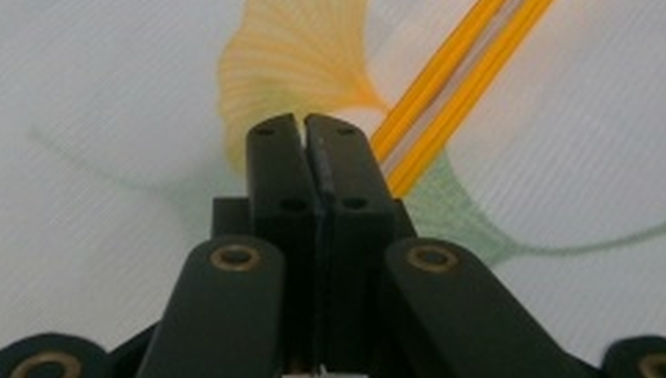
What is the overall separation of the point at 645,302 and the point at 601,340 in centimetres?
1.0

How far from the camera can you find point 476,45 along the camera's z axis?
0.125 meters

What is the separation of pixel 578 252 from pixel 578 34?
45mm

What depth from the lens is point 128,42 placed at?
12.0 cm

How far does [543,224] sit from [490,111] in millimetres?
24

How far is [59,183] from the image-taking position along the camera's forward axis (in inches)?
4.36

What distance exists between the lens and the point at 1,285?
104mm

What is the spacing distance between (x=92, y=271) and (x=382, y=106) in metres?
0.064

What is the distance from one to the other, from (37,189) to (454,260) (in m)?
0.081

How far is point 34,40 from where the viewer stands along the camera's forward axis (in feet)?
0.389

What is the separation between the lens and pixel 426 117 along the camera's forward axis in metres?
0.120

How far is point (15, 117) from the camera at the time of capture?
0.373ft

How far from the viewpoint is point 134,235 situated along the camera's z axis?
0.359 feet

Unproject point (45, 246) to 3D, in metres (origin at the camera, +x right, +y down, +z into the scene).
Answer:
(-0.054, 0.011, 0.107)

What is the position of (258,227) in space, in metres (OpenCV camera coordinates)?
(-0.010, 0.005, 0.077)

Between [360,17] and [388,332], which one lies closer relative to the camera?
[388,332]

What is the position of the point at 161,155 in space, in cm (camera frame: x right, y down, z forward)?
(-3.4, -0.7, 11.4)

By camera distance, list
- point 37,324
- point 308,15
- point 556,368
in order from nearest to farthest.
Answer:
point 556,368 → point 37,324 → point 308,15

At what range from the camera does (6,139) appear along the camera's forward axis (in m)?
0.112

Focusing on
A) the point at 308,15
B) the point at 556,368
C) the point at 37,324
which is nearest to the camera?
the point at 556,368

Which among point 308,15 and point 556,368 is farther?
point 308,15

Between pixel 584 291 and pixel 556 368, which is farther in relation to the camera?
pixel 584 291

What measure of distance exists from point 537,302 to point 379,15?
64mm
